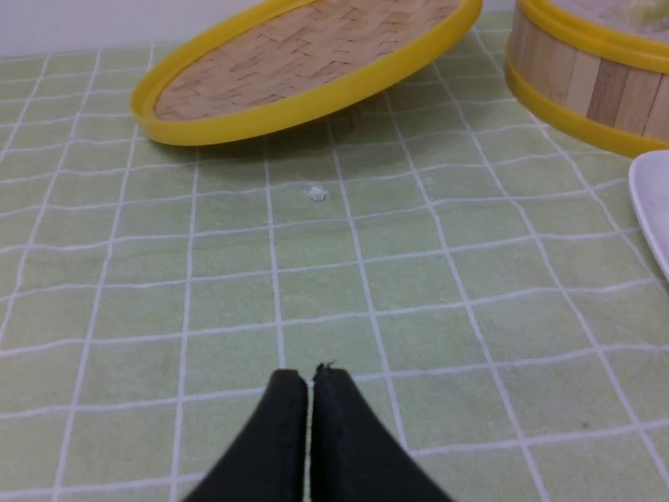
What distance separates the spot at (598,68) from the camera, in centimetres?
40.0 cm.
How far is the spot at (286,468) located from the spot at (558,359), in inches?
9.5 in.
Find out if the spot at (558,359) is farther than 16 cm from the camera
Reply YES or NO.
YES.
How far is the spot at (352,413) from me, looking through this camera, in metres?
0.095 m.
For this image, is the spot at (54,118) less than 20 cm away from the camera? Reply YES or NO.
NO.
